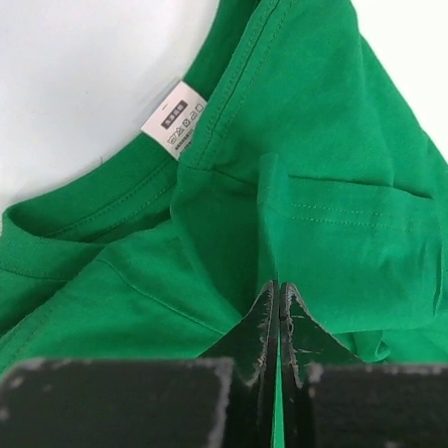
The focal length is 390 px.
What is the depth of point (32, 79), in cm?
16.0
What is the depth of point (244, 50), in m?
0.18
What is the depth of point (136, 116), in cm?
18.1
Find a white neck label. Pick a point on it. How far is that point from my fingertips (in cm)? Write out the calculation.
Where the fingertips would meet: pixel (278, 291), depth ≈ 14.9 cm
White neck label: pixel (177, 120), depth ≈ 18.7 cm
Forward = object depth - fingertip depth = 18.7 - 14.9 = 3.8 cm
Right of the fingertips ≈ -4.8 cm
Down from the fingertips ≈ -7.7 cm
Distance = √(forward² + right² + down²) = √(3.8² + (-4.8)² + (-7.7)²) = 9.8 cm
